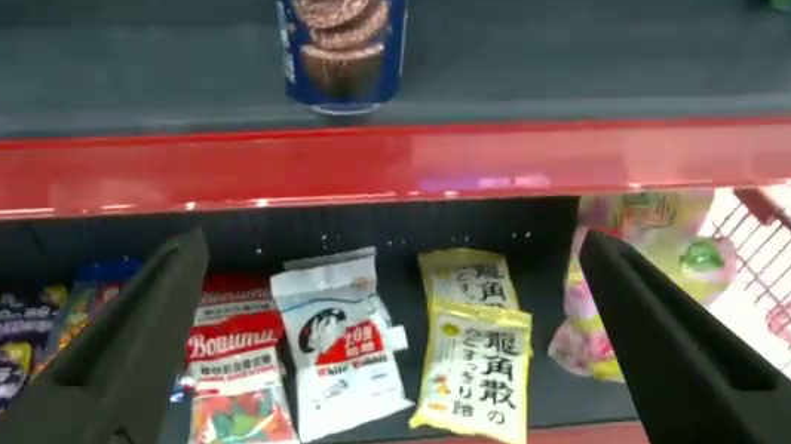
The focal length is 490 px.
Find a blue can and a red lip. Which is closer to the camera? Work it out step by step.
Blue can: pixel (343, 54), depth ≈ 23.6 cm
Red lip: pixel (356, 171), depth ≈ 26.1 cm
Depths: 23.6 < 26.1
Answer: blue can
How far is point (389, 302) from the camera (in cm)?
69.6
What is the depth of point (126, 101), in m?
0.268
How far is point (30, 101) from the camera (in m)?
0.269
